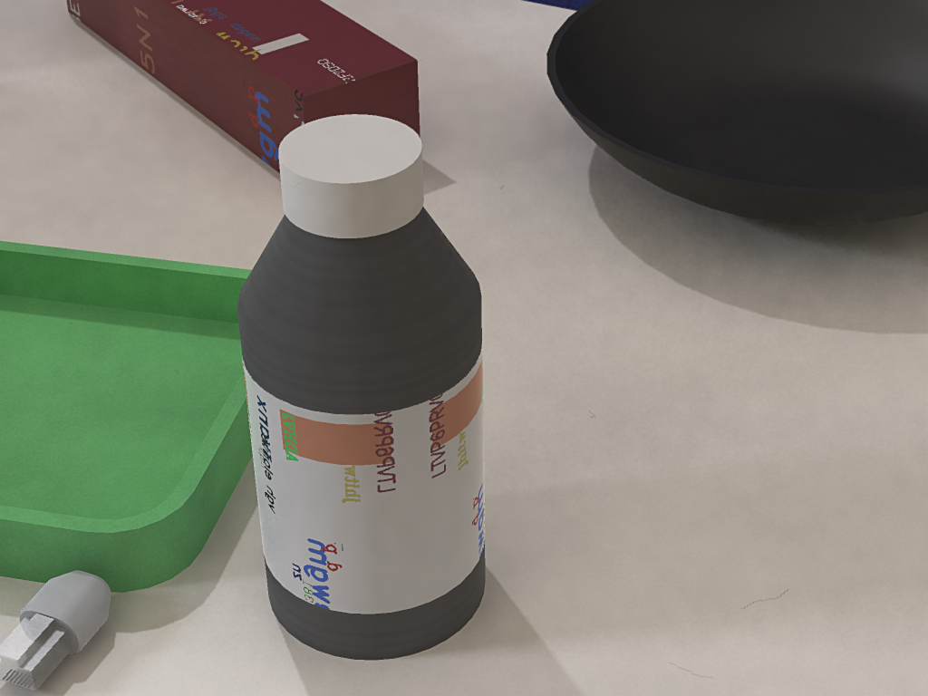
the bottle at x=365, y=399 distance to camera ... 37.1 cm.
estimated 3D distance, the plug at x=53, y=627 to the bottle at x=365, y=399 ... 10.2 cm.
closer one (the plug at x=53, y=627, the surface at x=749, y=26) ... The plug at x=53, y=627.
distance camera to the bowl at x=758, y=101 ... 63.6 cm.
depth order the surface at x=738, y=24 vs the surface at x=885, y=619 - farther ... The surface at x=738, y=24.
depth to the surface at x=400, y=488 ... 38.6 cm.
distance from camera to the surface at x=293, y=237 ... 37.0 cm.
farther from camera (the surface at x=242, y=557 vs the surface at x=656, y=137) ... The surface at x=656, y=137.
